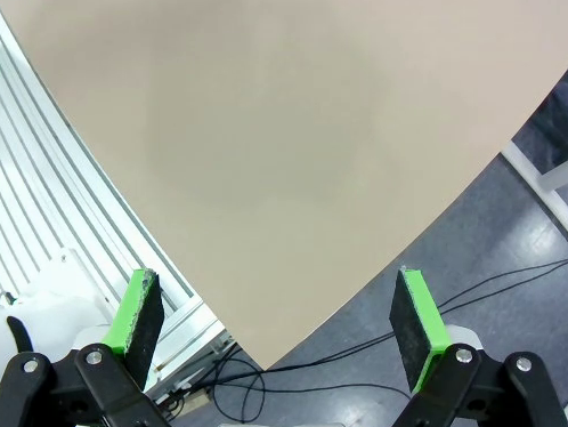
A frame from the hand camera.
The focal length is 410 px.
**How far from the camera would you say pixel x=129, y=5 is? Use a full sentence.**
Pixel x=129, y=5 appears at a camera distance of 45.3 cm.

**Checking: how far is pixel x=433, y=72 from my camera right now? Use a full sentence.**
Looking through the camera, pixel x=433, y=72 is about 39.4 cm away.

**What's the range from the camera to pixel x=332, y=59? Use a full sentence.**
From the lens, pixel x=332, y=59 is about 40.8 cm away.

**Pixel x=64, y=1 is how far from the camera? Use a full sentence.**
Along the camera's viewing axis, pixel x=64, y=1 is 47.2 cm out.

